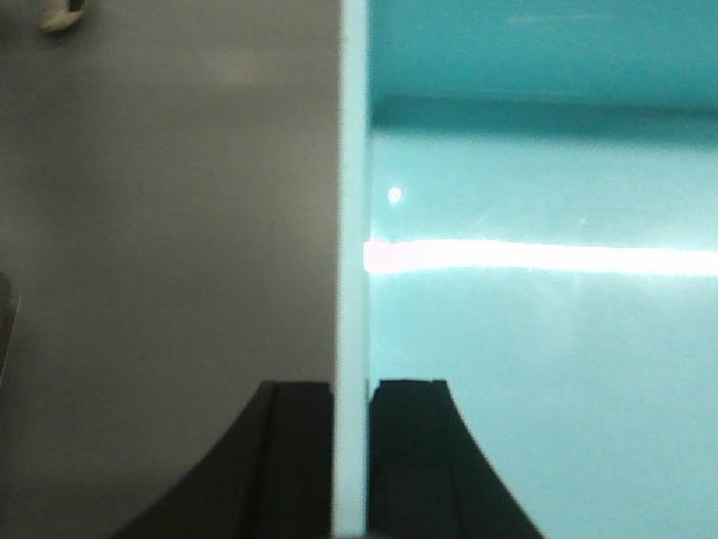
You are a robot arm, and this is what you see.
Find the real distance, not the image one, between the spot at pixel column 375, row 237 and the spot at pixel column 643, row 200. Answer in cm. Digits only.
8.4
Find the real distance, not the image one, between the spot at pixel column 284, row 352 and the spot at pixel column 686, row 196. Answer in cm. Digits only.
128.9
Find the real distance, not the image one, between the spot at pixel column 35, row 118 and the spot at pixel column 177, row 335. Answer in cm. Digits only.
84.7
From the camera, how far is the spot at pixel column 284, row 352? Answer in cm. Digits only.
145.1
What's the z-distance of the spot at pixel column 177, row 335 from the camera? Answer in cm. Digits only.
139.4
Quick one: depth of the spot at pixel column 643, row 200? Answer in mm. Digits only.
202
